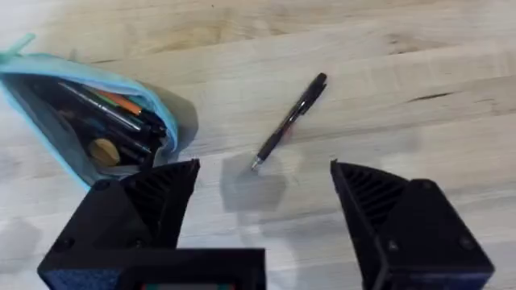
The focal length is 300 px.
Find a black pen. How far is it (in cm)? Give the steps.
Position in the image: (312, 93)
Edge pixels: (252, 169), (326, 75)
Apparent span = √((326 − 252)² + (169 − 75)²) = 120 px
Real span ≈ 14.3 cm
Depth = focal length × real span / apparent span = 300 × 14.3 / 120 = 35.8 cm
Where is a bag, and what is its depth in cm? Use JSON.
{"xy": [51, 126], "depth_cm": 29.6}
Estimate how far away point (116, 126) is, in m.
0.33
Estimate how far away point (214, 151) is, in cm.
36.0
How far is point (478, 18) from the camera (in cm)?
35.8
